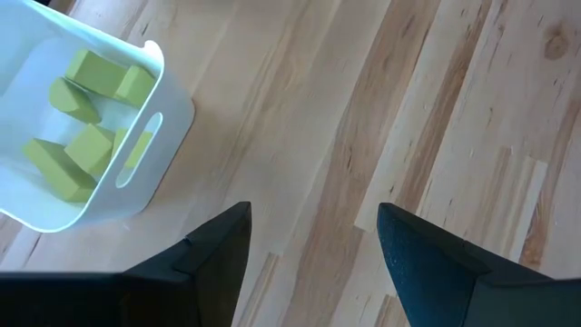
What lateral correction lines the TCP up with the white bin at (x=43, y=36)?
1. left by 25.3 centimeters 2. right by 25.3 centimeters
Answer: 1
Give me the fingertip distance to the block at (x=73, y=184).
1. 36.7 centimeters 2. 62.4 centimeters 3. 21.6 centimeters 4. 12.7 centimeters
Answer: 3
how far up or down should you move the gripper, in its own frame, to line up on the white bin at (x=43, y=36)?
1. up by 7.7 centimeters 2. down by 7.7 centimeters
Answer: 1
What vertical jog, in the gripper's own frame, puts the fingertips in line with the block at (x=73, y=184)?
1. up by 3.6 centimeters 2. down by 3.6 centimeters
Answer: 2
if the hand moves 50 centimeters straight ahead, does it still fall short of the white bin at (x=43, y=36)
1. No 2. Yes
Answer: 1
